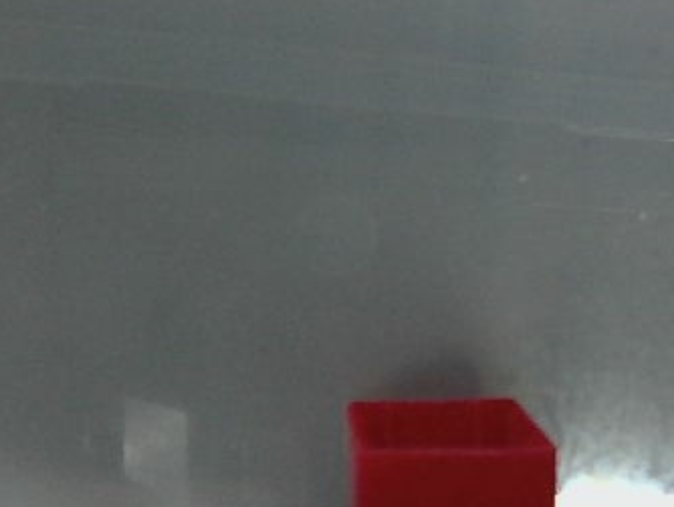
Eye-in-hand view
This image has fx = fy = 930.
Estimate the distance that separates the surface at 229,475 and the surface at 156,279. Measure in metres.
about 0.039 metres
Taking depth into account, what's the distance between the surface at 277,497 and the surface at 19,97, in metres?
about 0.087 metres
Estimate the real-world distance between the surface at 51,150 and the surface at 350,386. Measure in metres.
about 0.070 metres
